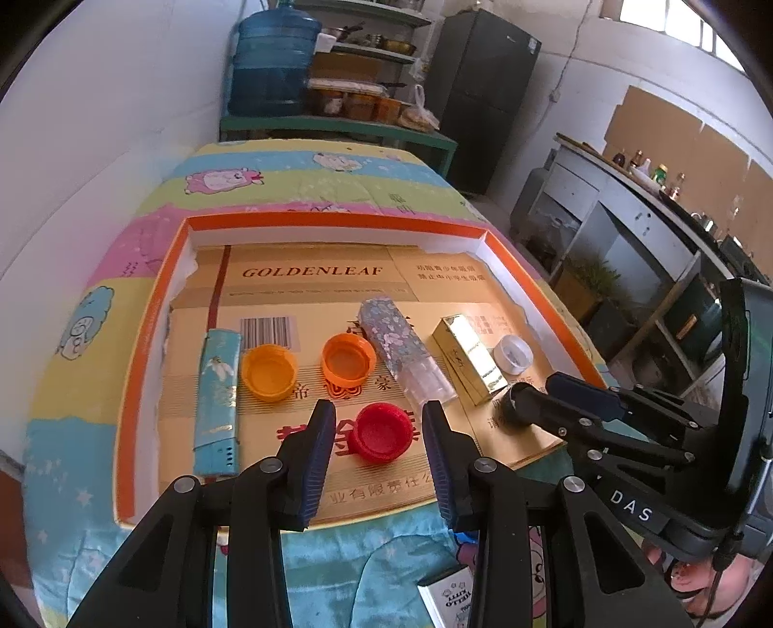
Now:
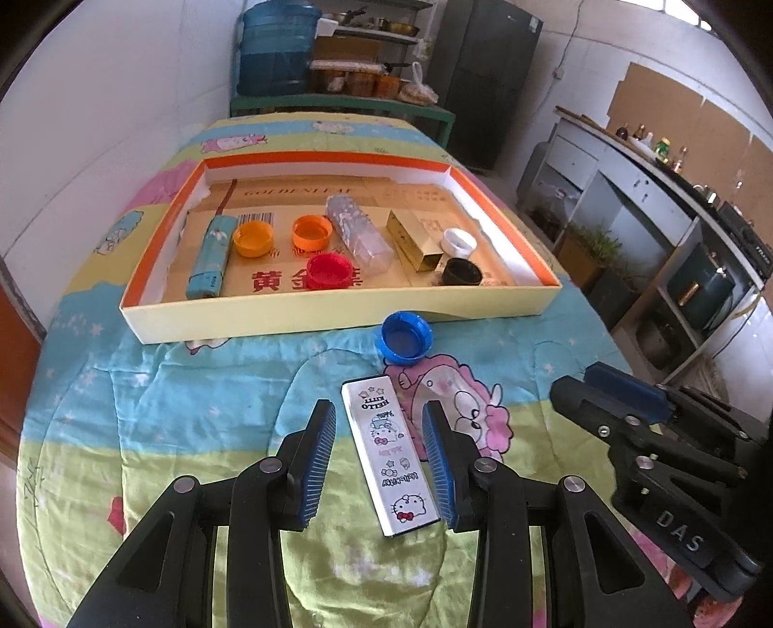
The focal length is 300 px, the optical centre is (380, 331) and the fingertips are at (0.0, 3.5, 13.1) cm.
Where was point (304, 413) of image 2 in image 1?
[380, 610]
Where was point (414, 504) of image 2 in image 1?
out of view
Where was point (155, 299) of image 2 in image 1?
[151, 468]
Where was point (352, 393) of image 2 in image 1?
[435, 594]
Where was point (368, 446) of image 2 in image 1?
out of view
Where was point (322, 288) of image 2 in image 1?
[377, 460]
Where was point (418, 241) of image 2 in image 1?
[477, 366]
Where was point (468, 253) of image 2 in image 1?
[525, 368]
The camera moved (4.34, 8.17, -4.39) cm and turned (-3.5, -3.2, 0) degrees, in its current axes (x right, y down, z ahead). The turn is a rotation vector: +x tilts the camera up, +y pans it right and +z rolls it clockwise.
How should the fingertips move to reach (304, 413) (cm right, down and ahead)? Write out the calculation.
Match in image 1: (380, 610)
Lens distortion: too large to triangulate
Depth ≈ 14.2 cm
Right of the camera ≈ -3.8 cm
Down from the camera ≈ 4.1 cm
Offset = (right, down, depth) - fingertips = (-3.8, 4.1, 14.2) - (0.0, 3.5, 13.1) = (-3.8, 0.6, 1.1) cm
Between the fingers? maybe
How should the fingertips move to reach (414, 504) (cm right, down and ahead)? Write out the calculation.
Match in image 1: out of view, so can't triangulate
Depth ≈ 11.3 cm
Right of the camera ≈ 1.4 cm
Down from the camera ≈ 7.5 cm
Offset = (right, down, depth) - fingertips = (1.4, 7.5, 11.3) - (0.0, 3.5, 13.1) = (1.4, 4.0, -1.8) cm
Between the fingers? no
